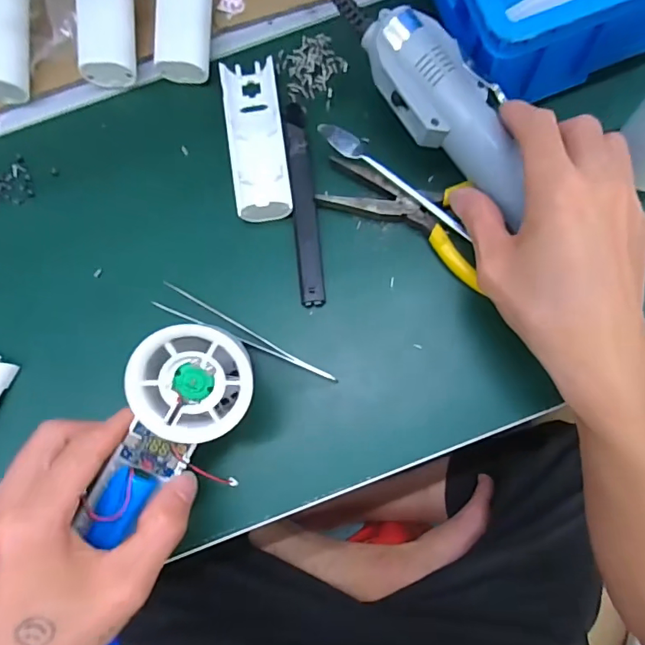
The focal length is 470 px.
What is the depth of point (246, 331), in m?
0.284
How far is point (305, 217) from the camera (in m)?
0.294
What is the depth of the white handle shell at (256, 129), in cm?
29.8
